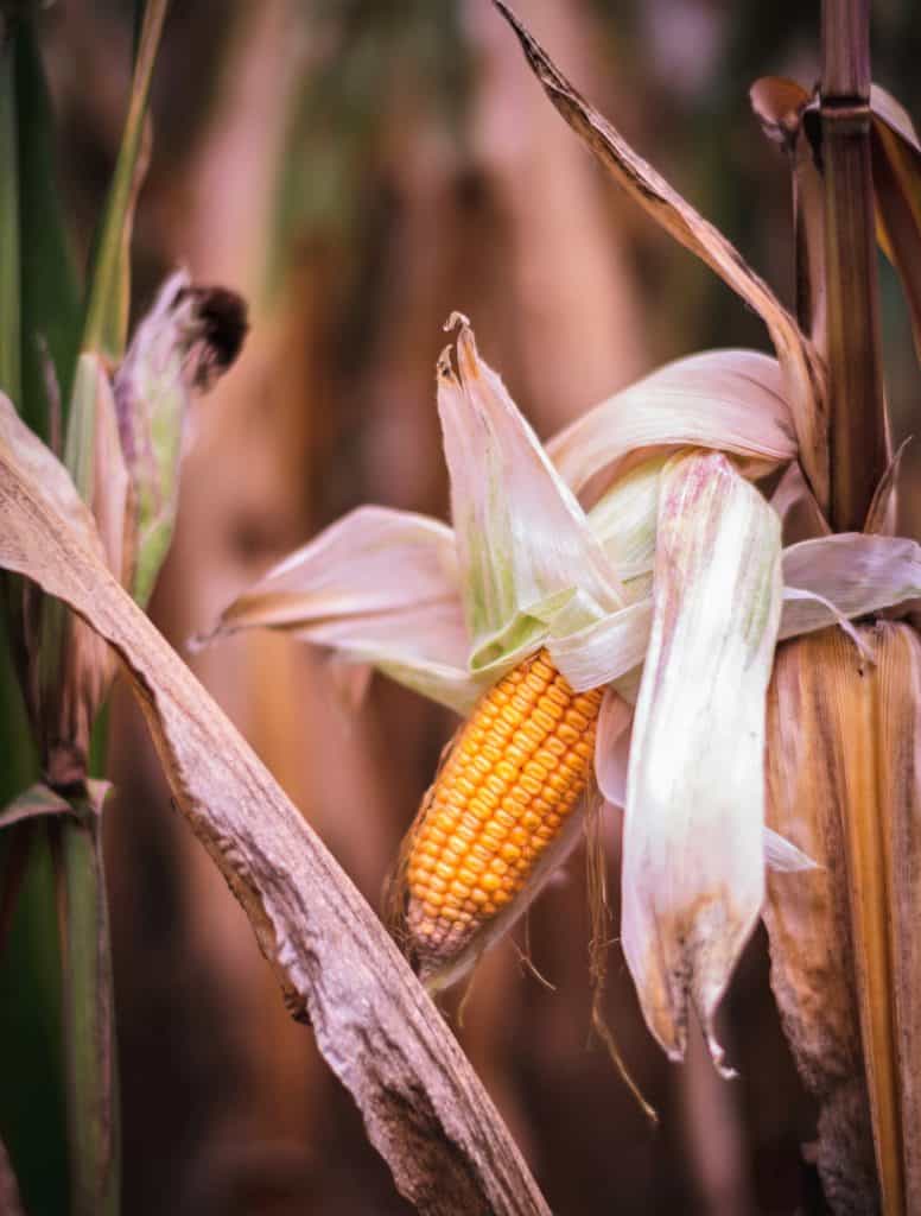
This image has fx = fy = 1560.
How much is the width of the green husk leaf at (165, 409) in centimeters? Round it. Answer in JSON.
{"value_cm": 3}
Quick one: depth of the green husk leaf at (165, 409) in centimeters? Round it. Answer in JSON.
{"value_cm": 59}
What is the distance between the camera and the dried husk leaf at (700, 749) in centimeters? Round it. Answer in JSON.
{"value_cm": 47}
